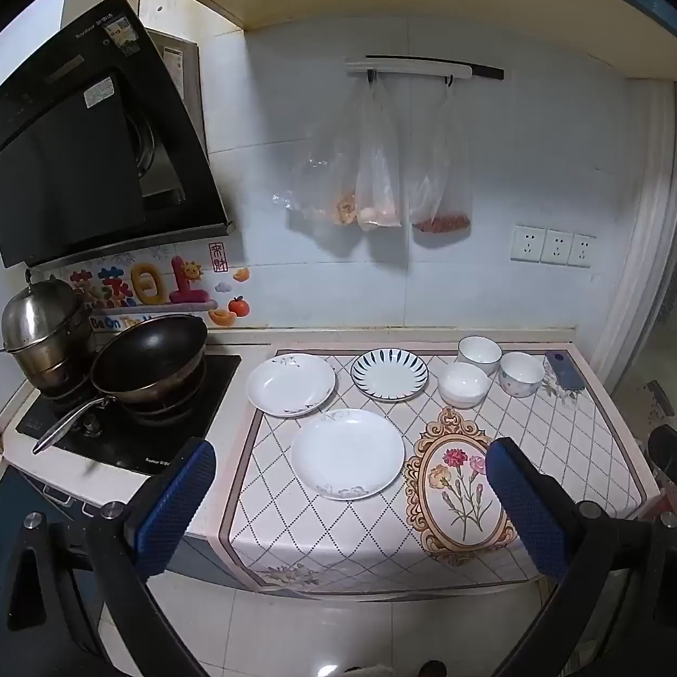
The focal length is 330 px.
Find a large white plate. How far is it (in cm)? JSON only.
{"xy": [348, 453], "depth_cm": 59.8}
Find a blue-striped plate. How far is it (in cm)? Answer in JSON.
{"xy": [390, 373], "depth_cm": 78.4}
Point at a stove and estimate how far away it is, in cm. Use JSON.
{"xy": [131, 439], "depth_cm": 60.4}
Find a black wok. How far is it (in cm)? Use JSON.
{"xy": [149, 360], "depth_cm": 74.4}
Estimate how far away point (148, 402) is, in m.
0.588
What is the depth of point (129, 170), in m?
0.415
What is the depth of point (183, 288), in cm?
81.6
